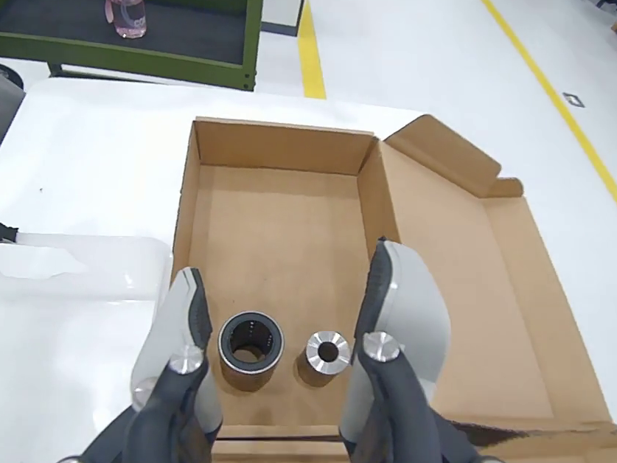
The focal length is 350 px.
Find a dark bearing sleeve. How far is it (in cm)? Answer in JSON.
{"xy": [251, 343], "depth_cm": 31.4}
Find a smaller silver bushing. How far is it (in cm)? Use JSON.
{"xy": [324, 355], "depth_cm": 31.1}
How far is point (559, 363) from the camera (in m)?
0.398
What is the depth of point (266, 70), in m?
1.522
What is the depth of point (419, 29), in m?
1.954
